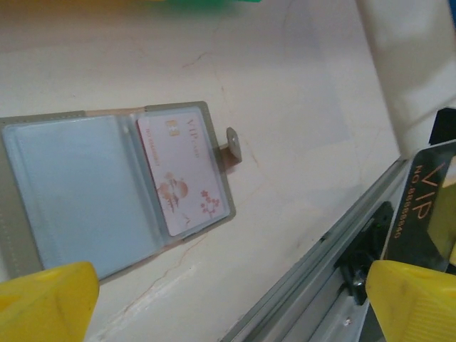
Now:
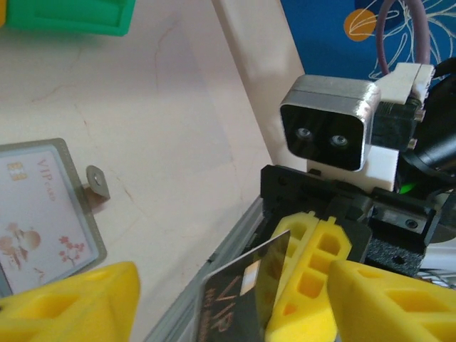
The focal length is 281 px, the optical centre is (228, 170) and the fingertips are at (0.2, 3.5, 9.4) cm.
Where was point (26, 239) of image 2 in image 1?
[178, 188]
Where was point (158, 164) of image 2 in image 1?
[282, 134]
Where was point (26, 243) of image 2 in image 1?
[177, 191]
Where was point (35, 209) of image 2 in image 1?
[185, 163]
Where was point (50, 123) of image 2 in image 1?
[196, 87]
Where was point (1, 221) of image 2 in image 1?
[162, 169]
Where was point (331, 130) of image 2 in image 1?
out of view
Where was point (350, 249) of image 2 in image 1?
out of view
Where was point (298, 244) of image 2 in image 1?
out of view
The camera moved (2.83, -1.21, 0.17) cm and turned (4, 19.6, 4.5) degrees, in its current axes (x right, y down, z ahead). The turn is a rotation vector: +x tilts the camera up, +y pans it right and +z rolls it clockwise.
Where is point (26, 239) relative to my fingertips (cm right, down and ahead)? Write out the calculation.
Match in image 1: (178, 188)
Lens distortion: small
Corrected for the turn = (178, 188) rotated by (-4, -19.6, -4.5) degrees = (70, 220)
Disparity in x = 70 - 26 = 44 px
Pixels from centre = 70 - 228 = -158 px
Depth = (focal length · move right - pixels from centre · move ahead) / disparity = (281 · 2.83 - (-158) · 0.17) / 44 = (795.23 - (-26.86)) / 44 = 822.09 / 44 = 18.7 cm
Right of the camera ≈ -13.6 cm
Down from the camera ≈ 4.7 cm
From the fingertips = (right, down, depth) - fingertips = (-13.6, 4.7, 18.7) - (0.2, 3.5, 9.4) = (-13.8, 1.2, 9.3) cm
Between the fingers? no
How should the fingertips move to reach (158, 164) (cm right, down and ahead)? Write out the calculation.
Match in image 1: (282, 134)
Lens distortion: small
Corrected for the turn = (282, 134) rotated by (-4, -19.6, -4.5) degrees = (183, 154)
Disparity in x = 183 - 158 = 25 px
Pixels from centre = 183 - 228 = -45 px
Depth = (focal length · move right - pixels from centre · move ahead) / disparity = (281 · 2.83 - (-45) · 0.17) / 25 = (795.23 - (-7.65)) / 25 = 802.88 / 25 = 32.1 cm
Right of the camera = (x - centre x) · depth / focal length = (158 - 228) · 32.1 / 281 = -8.0 cm
Down from the camera = (y - centre y) · depth / focal length = (164 - 170) · 32.1 / 281 = -0.7 cm
From the fingertips = (right, down, depth) - fingertips = (-8.0, -0.7, 32.1) - (0.2, 3.5, 9.4) = (-8.2, -4.2, 22.7) cm
Between the fingers? no
